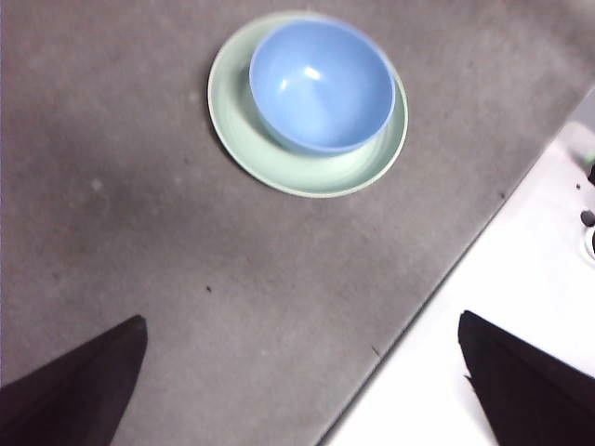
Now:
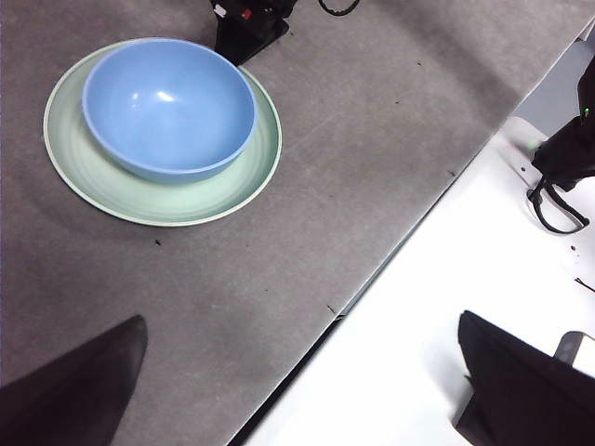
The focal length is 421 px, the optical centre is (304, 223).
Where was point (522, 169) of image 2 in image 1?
[578, 186]
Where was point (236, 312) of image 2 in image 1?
[285, 358]
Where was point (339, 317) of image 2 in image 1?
[381, 360]
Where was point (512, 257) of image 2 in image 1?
[562, 286]
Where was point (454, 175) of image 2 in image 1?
[503, 196]
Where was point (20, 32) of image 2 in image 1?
[60, 70]
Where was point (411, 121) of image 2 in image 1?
[459, 137]
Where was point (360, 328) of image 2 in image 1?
[404, 369]
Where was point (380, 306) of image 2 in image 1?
[424, 345]
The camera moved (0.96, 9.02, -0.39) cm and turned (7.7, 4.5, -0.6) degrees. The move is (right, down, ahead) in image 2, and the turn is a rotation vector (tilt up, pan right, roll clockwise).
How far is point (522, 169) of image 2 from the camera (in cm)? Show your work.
In image 1: (578, 186)
Lens distortion: small
With the camera's turn undone = (578, 186) rotated by (-7.7, -4.5, 0.6) degrees = (533, 246)
Disparity in y = 246 - 169 = 77 px
Pixels from centre = 246 - 223 = 23 px
Depth = (focal length * move down - pixels from centre * move ahead) / disparity = (421 * 9.02 - 23 * (-0.39)) / 77 = (3797.42 - (-8.97)) / 77 = 3806.39 / 77 = 49.4 cm
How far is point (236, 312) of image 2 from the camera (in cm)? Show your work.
In image 1: (285, 358)
Lens distortion: small
With the camera's turn undone = (285, 358) rotated by (-7.7, -4.5, 0.6) degrees = (248, 424)
Disparity in y = 424 - 312 = 112 px
Pixels from centre = 424 - 223 = 201 px
Depth = (focal length * move down - pixels from centre * move ahead) / disparity = (421 * 9.02 - 201 * (-0.39)) / 112 = (3797.42 - (-78.39)) / 112 = 3875.81 / 112 = 34.6 cm
